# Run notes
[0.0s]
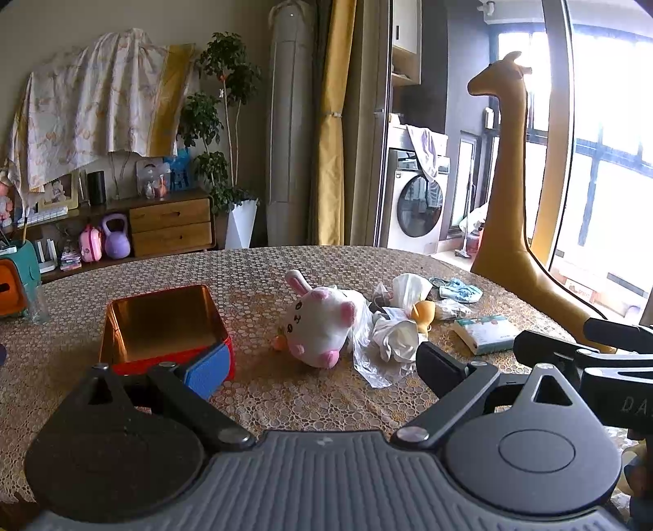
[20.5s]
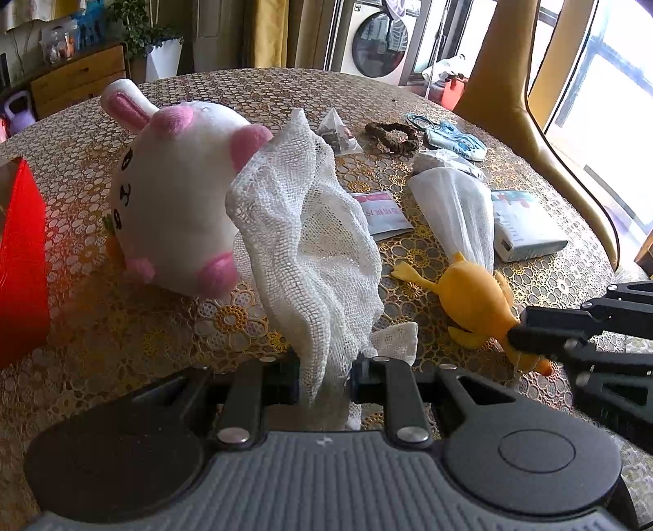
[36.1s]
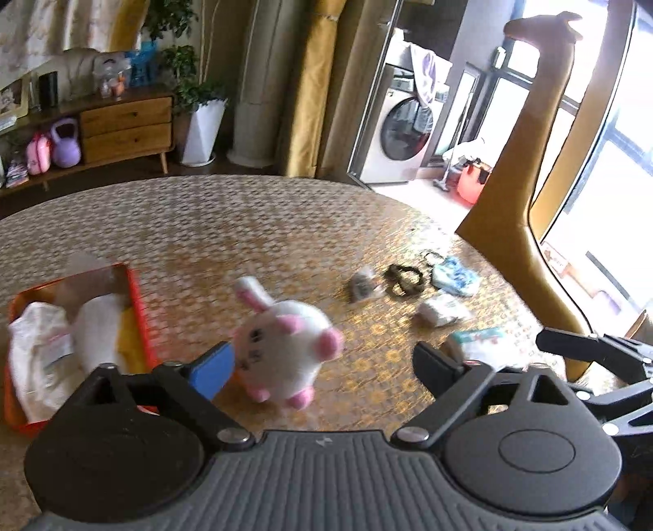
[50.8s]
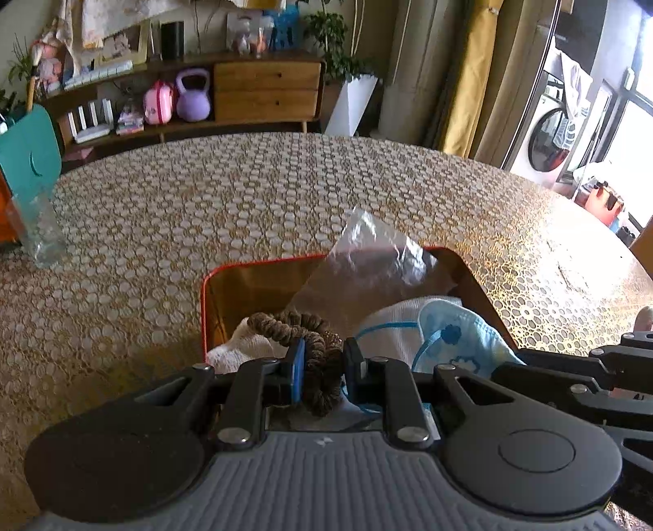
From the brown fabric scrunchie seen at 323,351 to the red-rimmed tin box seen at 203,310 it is 2.7 inches.
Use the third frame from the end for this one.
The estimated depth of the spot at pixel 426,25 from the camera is 64.6 inches.
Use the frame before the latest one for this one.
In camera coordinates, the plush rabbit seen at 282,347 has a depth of 10.1 inches.
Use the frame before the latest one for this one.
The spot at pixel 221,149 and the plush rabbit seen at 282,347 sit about 74.1 inches from each other.
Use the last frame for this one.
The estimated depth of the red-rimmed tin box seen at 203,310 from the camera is 6.1 inches.
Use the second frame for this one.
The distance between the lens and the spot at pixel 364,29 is 52.2 inches.
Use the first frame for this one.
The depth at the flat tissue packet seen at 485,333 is 18.3 inches.
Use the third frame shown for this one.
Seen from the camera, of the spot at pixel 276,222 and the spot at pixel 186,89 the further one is the spot at pixel 186,89.
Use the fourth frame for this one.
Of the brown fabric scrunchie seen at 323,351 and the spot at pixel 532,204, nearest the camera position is the brown fabric scrunchie seen at 323,351.
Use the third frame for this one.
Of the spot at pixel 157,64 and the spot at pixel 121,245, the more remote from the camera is the spot at pixel 157,64.
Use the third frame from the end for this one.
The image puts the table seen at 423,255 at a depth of 9.3 inches.
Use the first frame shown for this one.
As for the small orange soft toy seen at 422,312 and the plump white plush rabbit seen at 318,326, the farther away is the small orange soft toy.
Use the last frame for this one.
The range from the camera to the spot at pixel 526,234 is 14.6 inches.
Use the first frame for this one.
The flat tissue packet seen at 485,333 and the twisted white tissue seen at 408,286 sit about 7.3 inches from each other.
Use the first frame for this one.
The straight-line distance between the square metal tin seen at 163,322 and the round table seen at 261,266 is 12.5 inches.
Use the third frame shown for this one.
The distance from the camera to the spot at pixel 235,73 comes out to 57.2 inches.
